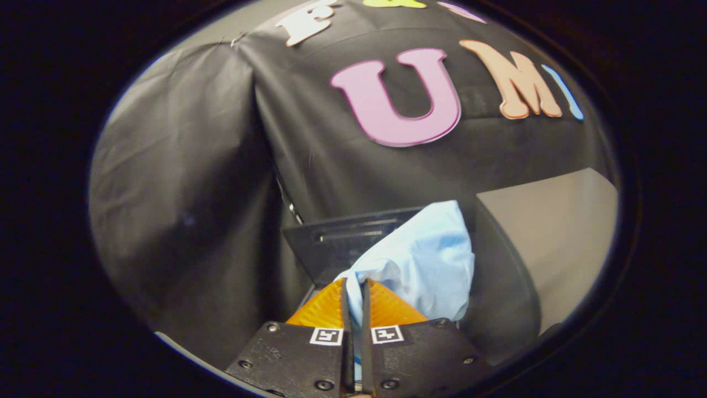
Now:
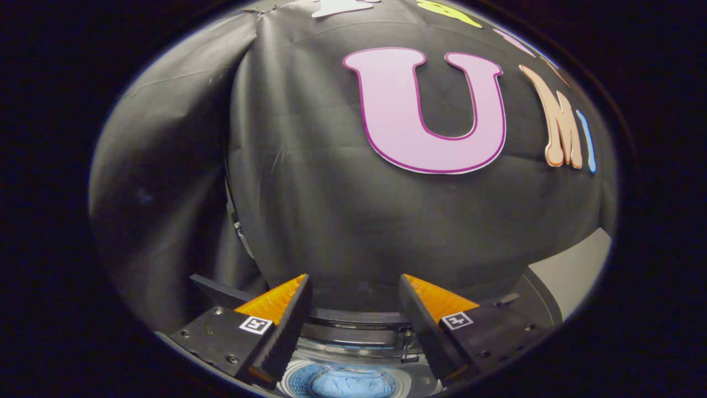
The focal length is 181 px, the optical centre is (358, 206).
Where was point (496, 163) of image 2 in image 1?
[460, 127]
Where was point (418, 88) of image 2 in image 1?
[386, 89]
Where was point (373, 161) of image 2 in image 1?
[372, 145]
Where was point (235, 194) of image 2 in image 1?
[287, 187]
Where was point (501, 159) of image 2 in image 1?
[463, 123]
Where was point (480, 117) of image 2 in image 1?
[435, 97]
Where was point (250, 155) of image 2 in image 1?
[292, 158]
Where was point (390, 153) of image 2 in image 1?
[381, 138]
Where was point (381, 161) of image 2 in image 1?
[377, 145]
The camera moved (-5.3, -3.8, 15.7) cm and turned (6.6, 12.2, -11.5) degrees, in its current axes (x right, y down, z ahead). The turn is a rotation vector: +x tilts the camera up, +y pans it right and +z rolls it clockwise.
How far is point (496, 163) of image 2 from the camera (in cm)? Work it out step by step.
Match in image 1: (460, 127)
Lens distortion: too large to triangulate
Depth by eye ≈ 23.5 cm
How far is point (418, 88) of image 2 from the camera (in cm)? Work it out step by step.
Match in image 1: (386, 89)
Lens distortion: too large to triangulate
Depth by eye ≈ 21.8 cm
